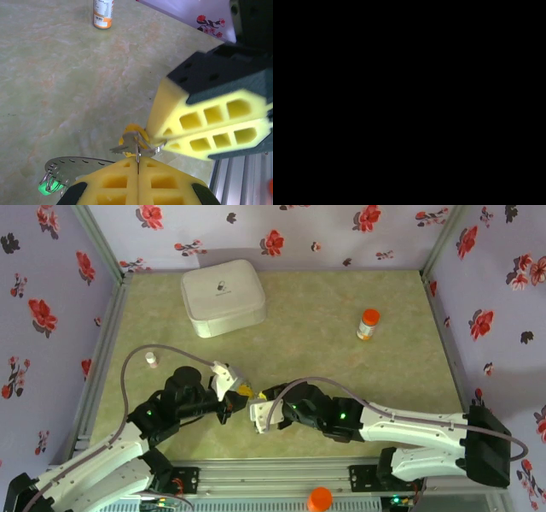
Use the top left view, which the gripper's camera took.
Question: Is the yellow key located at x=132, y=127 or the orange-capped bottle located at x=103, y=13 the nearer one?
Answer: the yellow key

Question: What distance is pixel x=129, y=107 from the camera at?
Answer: about 335 mm

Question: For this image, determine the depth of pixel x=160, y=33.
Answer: about 543 mm

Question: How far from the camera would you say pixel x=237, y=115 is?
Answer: about 84 mm

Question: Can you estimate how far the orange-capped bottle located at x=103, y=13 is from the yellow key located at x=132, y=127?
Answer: about 432 mm

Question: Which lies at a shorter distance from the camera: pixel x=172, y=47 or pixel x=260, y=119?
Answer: pixel x=260, y=119

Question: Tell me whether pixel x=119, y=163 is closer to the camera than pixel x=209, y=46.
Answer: yes

